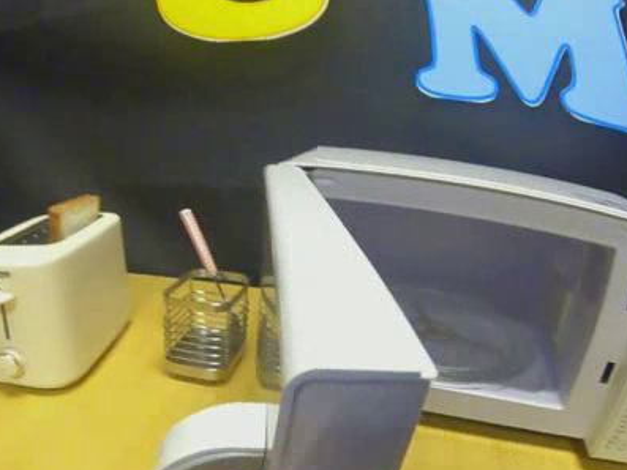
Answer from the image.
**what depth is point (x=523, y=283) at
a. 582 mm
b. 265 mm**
a

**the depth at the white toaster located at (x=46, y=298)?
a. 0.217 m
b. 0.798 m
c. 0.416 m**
c

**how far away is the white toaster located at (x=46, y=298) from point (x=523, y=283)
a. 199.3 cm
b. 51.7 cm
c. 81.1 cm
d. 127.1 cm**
b

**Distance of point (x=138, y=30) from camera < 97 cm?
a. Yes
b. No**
a

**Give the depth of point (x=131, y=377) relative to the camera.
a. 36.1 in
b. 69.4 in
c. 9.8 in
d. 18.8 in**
d

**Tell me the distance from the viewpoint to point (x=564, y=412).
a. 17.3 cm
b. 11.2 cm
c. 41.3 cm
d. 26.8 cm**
c

